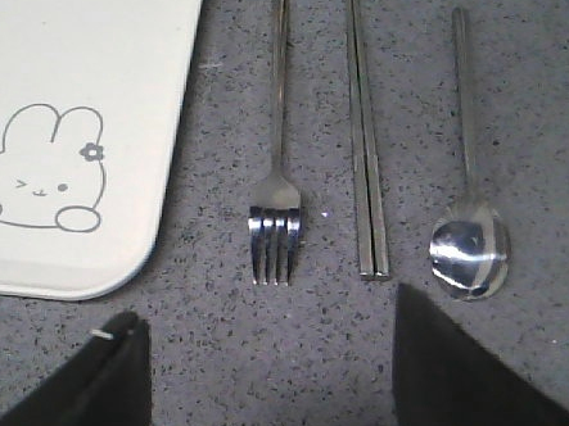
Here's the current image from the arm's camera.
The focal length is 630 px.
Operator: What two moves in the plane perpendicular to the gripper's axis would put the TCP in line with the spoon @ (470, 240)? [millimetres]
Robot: Right 94 millimetres, down 61 millimetres
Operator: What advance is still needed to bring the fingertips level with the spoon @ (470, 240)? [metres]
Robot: Approximately 0.175 metres
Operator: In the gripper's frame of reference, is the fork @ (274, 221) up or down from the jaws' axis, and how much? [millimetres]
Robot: Down 52 millimetres
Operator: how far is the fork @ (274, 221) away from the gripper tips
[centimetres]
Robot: Approximately 18.3 centimetres
